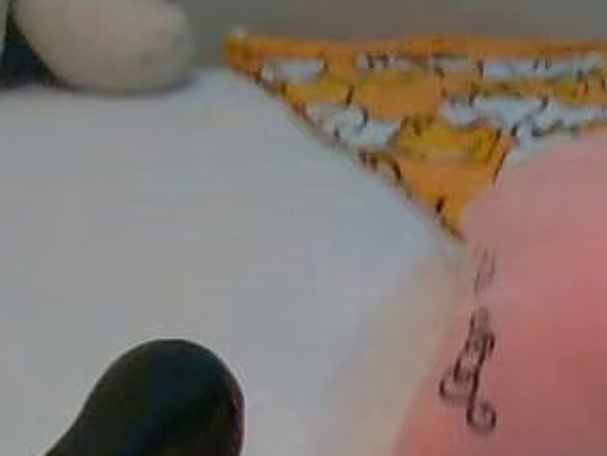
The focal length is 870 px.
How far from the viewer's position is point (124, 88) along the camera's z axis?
3.631 feet

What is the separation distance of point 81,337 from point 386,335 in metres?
0.191

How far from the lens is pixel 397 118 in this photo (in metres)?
1.002

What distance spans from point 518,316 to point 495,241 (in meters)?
0.092

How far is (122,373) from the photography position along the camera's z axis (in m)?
0.095

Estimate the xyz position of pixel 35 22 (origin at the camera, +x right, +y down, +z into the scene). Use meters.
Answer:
(-0.302, -0.231, 1.099)

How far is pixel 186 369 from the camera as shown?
95 mm

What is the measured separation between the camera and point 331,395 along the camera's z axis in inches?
19.61

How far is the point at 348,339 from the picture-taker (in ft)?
1.834

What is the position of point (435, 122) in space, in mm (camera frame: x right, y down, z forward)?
(148, -116, 980)

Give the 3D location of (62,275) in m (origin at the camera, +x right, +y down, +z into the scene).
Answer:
(-0.168, 0.036, 0.654)

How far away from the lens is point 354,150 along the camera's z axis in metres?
0.912

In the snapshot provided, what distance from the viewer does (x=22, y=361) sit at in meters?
0.545

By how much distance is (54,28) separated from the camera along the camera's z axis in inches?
42.93
